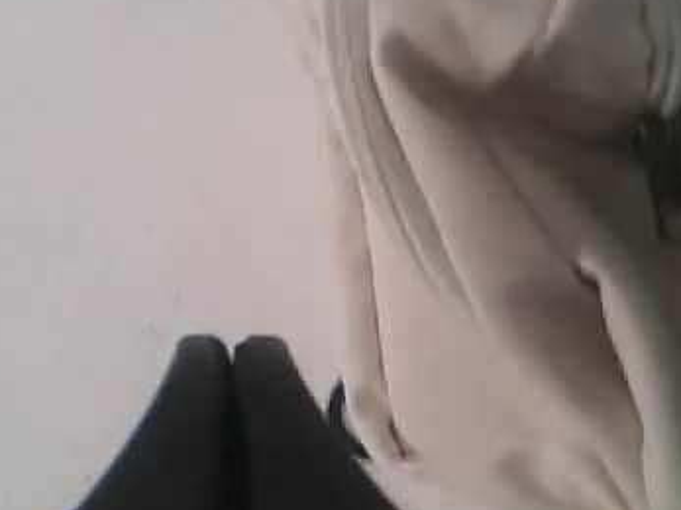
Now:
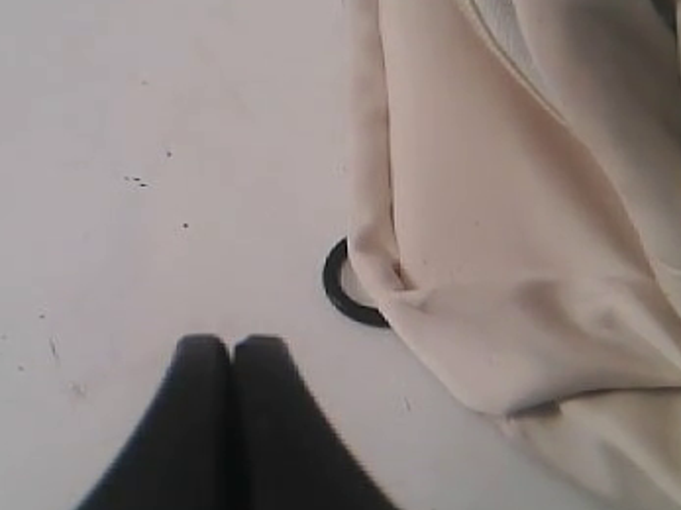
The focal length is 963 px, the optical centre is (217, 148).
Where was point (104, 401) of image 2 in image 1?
out of view
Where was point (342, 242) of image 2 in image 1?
[340, 386]
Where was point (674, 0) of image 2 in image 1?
[596, 281]
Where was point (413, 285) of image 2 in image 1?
[408, 450]
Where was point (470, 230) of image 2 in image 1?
[453, 396]
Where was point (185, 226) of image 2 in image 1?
hidden
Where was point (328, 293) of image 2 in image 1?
hidden
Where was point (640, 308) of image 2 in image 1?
[596, 485]
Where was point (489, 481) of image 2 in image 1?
out of view
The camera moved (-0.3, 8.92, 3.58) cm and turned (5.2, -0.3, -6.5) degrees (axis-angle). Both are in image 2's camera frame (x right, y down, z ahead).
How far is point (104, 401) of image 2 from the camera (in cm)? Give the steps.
Same point in image 1: out of view, so can't triangulate
Depth by eye ≈ 26.2 cm
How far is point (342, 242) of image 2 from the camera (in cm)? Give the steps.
Same point in image 1: (340, 386)
Lens distortion: small
Without the rotation = (340, 386) rotated by (-5.2, 0.3, 6.5) degrees = (315, 494)
Shift in y = 494 − 242 = 252 px
Pixels from centre = 494 − 148 = 346 px
Depth = (focal length × move down − pixels from centre × move ahead) / shift = (963 × 8.92 − 346 × 3.58) / 252 = (8589.96 − 1238.68) / 252 = 7351.28 / 252 = 29.2 cm
